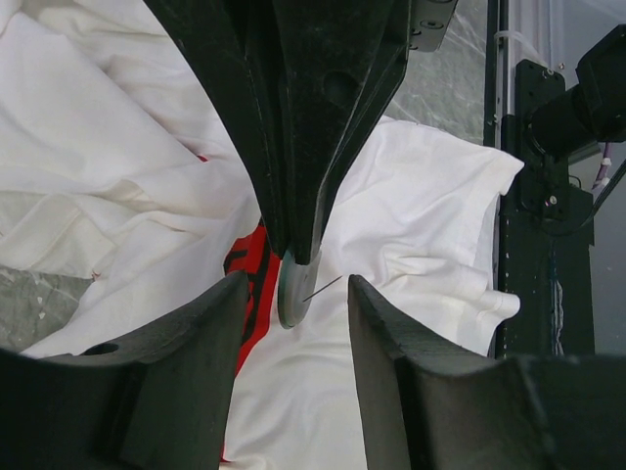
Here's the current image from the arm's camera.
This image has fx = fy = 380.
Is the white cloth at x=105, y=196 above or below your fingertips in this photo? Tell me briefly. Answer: The white cloth at x=105, y=196 appears above the fingertips in the photo.
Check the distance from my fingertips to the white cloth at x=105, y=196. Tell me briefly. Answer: It measures 17.7 cm.
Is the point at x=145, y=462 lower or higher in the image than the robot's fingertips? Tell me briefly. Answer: In the image, the point at x=145, y=462 appears lower than the robot's fingertips.
